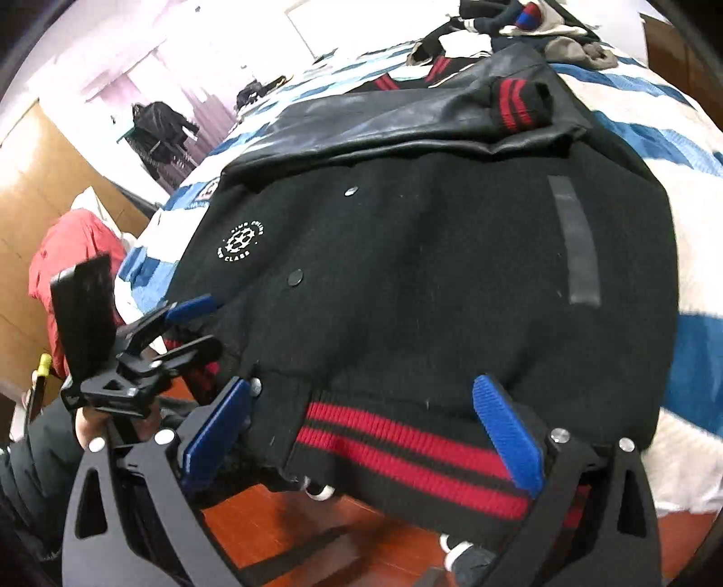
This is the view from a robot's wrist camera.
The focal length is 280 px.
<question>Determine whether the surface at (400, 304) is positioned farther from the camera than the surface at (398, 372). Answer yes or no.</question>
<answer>Yes</answer>
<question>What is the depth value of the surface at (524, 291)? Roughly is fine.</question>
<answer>139 millimeters</answer>
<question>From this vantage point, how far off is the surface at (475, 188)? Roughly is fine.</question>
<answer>204 millimeters</answer>
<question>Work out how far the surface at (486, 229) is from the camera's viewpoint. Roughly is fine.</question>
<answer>177 millimeters</answer>
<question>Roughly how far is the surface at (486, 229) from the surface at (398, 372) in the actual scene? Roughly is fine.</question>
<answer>115 millimeters</answer>
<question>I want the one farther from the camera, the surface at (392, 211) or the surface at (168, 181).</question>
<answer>The surface at (168, 181)</answer>
